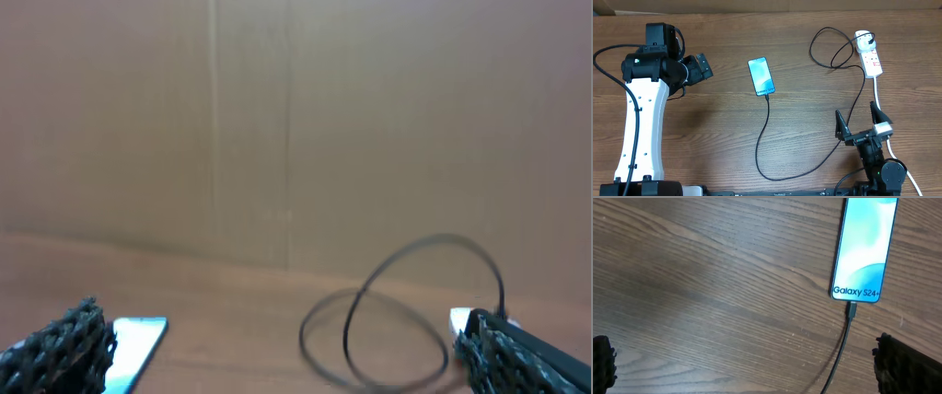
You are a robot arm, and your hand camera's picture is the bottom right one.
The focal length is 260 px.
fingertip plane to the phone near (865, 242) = 24.7 cm
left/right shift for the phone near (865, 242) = 17.0 cm right
